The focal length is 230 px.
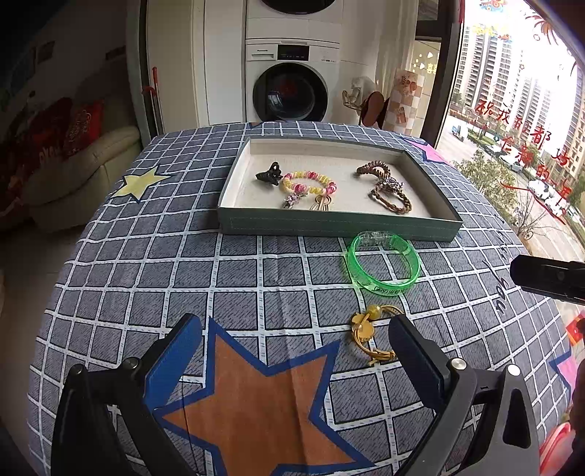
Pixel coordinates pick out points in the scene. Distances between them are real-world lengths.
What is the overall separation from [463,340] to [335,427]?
0.472ft

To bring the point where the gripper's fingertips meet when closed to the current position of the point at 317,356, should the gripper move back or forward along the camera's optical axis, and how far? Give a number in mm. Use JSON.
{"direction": "forward", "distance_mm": 25}

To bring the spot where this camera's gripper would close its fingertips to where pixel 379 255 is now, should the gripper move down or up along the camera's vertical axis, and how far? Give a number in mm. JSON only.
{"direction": "up", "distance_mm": 29}

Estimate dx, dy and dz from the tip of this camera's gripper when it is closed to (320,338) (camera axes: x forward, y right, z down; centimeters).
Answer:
(3.5, 2.0, 3.4)

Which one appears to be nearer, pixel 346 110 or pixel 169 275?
pixel 169 275

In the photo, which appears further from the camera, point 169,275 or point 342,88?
point 342,88

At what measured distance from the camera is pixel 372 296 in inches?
7.55

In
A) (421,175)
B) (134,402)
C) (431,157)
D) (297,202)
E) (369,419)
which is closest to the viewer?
(134,402)

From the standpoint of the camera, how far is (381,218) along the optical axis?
0.219m

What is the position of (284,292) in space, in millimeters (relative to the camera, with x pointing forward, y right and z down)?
(191, -9, 36)

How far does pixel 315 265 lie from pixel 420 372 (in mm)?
150

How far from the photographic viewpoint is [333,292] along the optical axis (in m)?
0.193

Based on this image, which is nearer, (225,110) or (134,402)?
(134,402)

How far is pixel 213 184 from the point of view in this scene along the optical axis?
305 millimetres

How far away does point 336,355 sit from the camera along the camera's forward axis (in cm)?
15.6

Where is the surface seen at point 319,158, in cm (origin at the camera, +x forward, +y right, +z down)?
(36.5, 4.1, -15.7)

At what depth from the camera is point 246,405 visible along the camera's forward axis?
0.127 metres

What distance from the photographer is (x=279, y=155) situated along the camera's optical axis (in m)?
0.367

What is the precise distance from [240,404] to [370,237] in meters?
0.196

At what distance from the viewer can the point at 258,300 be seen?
0.184 m

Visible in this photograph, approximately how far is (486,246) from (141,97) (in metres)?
1.510

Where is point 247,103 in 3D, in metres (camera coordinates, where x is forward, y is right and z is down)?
(1.237, -0.314, -0.970)

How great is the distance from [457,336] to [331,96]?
1.545 metres

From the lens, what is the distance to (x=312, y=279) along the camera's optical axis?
203 millimetres

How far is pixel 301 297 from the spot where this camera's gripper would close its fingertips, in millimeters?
59

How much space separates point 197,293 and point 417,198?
32.2 cm

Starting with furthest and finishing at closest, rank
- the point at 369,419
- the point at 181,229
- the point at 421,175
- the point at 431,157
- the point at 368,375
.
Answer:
1. the point at 431,157
2. the point at 421,175
3. the point at 181,229
4. the point at 368,375
5. the point at 369,419
